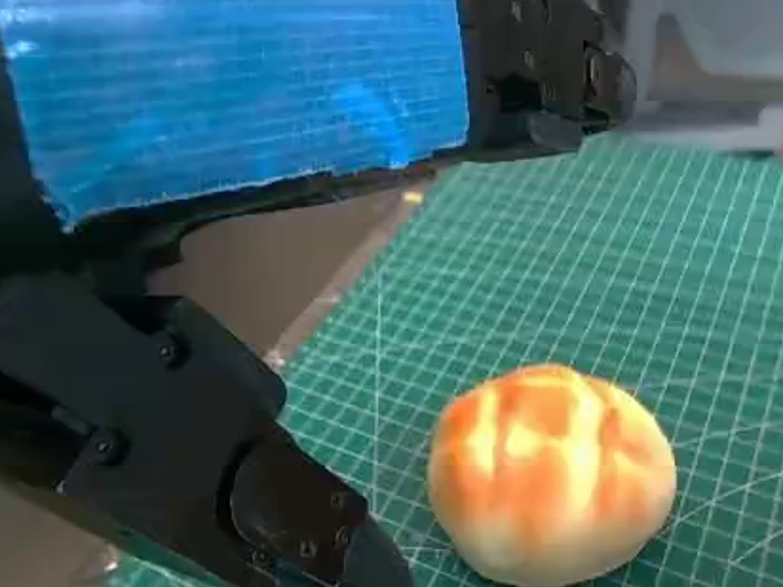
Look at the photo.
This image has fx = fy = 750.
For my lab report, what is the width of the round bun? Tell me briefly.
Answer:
The round bun is approximately 74 mm in width.
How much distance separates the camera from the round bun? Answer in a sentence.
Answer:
The camera's distance to the round bun comes out to 214 mm.
